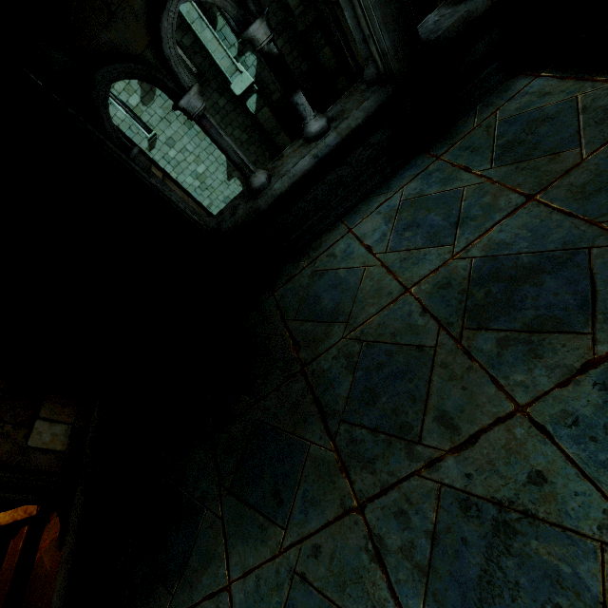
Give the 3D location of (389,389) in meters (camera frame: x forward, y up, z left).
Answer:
(2.65, -0.74, -0.74)

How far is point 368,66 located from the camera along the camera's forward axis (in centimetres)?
352

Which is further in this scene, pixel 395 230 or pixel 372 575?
pixel 395 230

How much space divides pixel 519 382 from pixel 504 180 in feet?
6.80

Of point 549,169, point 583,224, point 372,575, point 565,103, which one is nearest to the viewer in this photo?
point 372,575

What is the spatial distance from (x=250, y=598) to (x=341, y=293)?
112 inches

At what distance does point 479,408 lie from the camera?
2197 mm

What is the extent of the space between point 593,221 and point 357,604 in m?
3.29

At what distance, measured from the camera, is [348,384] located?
2.90 meters

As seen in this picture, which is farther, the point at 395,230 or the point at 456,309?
the point at 395,230

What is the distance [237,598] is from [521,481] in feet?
7.79

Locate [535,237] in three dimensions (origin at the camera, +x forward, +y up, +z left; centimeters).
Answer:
(260, 57, -198)

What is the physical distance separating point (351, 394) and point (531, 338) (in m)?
1.48

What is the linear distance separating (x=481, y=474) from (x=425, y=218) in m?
2.51

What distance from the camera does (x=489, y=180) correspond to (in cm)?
316

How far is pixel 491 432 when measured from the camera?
6.83 ft

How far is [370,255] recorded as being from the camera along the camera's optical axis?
11.8 ft

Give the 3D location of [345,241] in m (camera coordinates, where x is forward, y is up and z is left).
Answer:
(3.98, 0.81, -0.54)

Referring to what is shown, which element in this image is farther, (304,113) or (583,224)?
(304,113)

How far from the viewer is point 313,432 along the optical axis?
2.84 meters

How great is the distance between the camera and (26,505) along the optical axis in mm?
3895

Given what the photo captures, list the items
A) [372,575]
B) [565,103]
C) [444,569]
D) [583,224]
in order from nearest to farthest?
[444,569] < [372,575] < [583,224] < [565,103]

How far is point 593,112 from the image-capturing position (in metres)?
2.88
